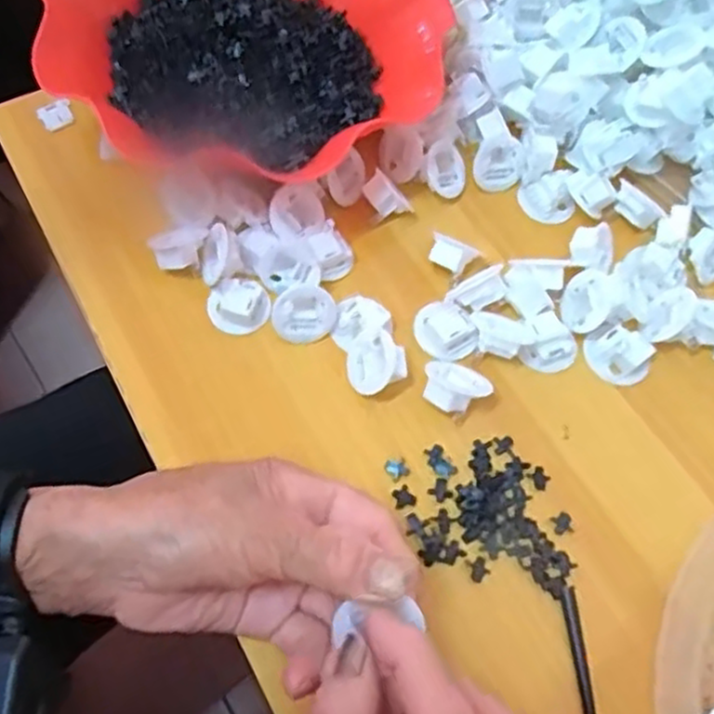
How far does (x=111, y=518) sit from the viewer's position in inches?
10.43

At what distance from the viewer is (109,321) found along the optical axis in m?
0.365

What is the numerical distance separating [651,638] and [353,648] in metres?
0.136

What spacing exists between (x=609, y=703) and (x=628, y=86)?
1.009 ft

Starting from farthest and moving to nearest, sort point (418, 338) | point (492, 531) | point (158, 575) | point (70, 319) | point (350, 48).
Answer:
point (70, 319) > point (350, 48) > point (418, 338) > point (492, 531) > point (158, 575)

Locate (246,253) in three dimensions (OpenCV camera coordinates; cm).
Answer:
(-5.8, -5.5, 37.7)

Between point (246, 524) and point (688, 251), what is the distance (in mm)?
278

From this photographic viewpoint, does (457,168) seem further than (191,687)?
No

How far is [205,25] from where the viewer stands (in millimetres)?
405

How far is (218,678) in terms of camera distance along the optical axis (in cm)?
73.7

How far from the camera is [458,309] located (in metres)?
0.376

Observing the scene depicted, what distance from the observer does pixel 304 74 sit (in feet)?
1.385

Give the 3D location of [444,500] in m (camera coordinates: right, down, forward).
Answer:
(0.039, 0.064, 0.348)

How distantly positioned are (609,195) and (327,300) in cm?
16.8

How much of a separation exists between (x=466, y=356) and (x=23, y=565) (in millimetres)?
223

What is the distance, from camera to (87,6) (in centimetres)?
39.1

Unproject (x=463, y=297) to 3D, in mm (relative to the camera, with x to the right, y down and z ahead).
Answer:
(53, -31, 376)

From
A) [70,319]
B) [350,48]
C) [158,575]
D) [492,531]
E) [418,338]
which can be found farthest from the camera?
[70,319]

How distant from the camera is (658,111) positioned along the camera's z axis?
15.57 inches

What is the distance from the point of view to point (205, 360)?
0.364m

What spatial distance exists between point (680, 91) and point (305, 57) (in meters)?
0.206

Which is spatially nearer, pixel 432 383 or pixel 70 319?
pixel 432 383

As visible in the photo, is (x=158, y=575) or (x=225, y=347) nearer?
(x=158, y=575)
